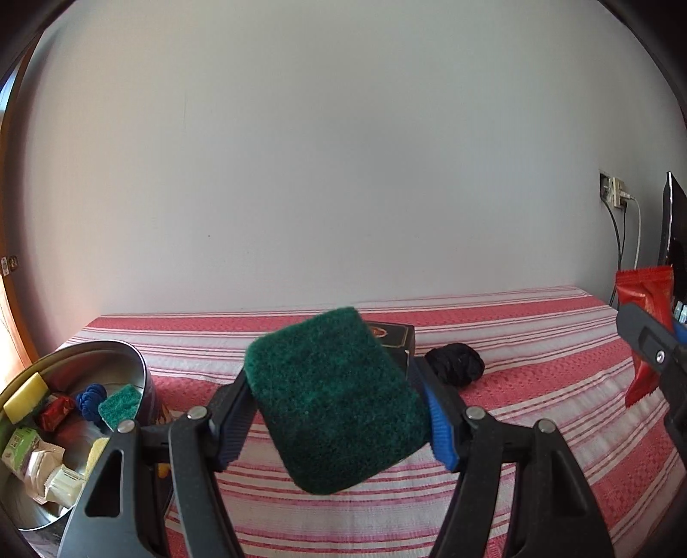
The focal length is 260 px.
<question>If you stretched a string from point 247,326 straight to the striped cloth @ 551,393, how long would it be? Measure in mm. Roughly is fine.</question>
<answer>409</answer>
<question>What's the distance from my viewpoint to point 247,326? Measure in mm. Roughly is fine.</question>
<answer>382</answer>
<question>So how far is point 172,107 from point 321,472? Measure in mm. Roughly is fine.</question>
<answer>524</answer>
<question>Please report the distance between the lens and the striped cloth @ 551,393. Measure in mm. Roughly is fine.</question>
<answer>188</answer>
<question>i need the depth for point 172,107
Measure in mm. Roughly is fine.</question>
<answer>302</answer>
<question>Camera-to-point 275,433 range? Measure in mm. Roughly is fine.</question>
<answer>79</answer>
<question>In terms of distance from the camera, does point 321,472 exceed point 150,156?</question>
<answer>No</answer>
